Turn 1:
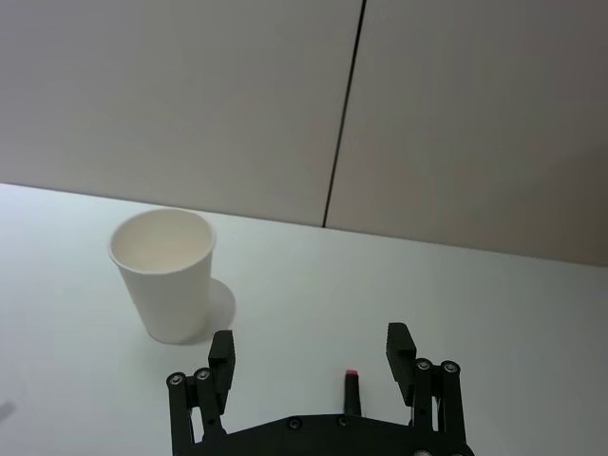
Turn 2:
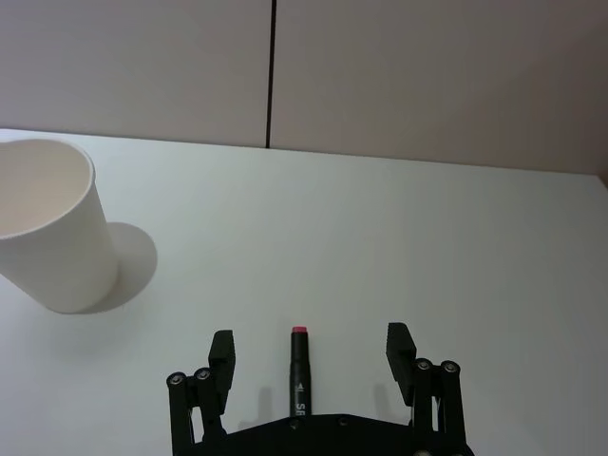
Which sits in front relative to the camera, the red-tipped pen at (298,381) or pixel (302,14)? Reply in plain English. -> Between the red-tipped pen at (298,381) and pixel (302,14), the one more in the foreground is the red-tipped pen at (298,381).
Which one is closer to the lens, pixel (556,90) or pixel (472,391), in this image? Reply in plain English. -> In the depth comparison of pixel (556,90) and pixel (472,391), the closer one is pixel (472,391).
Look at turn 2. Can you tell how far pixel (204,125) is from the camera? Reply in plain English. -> Pixel (204,125) appears at a camera distance of 41.7 cm.
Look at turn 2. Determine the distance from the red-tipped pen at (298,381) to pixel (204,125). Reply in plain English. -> From the red-tipped pen at (298,381) to pixel (204,125) it is 29.0 cm.
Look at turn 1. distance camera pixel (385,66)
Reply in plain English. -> From where the picture was taken, pixel (385,66) is about 39.5 cm away.
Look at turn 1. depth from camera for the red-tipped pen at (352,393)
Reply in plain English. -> The z-distance from the camera to the red-tipped pen at (352,393) is 33.8 cm.
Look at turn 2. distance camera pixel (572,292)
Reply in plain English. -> Looking through the camera, pixel (572,292) is about 36.6 cm away.
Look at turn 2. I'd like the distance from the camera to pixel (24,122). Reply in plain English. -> Pixel (24,122) lies at roughly 40.9 cm from the camera.
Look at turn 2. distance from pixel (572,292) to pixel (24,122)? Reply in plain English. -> The direct distance between pixel (572,292) and pixel (24,122) works out to 60.1 cm.
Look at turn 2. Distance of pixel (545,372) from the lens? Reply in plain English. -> The distance between the lens and pixel (545,372) is 31.2 cm.
